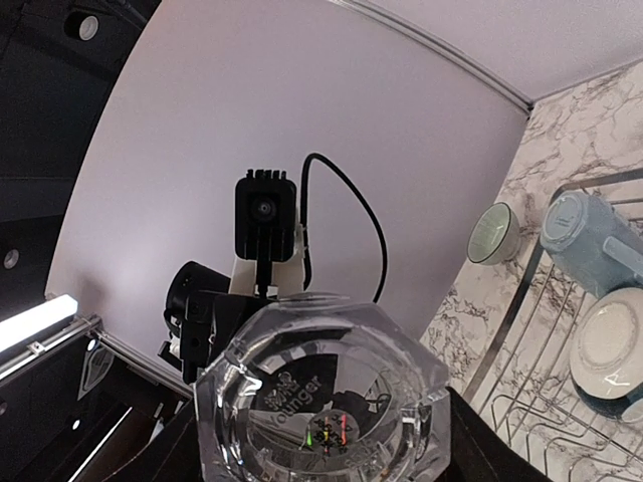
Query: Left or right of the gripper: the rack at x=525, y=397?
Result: Right.
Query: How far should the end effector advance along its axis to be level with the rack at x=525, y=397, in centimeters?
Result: 15 centimeters.
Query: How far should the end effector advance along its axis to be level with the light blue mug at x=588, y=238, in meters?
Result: 0.13 meters.
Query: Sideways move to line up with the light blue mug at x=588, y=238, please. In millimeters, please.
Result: Right 221 millimeters.
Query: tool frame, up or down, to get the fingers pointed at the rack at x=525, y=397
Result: Down.
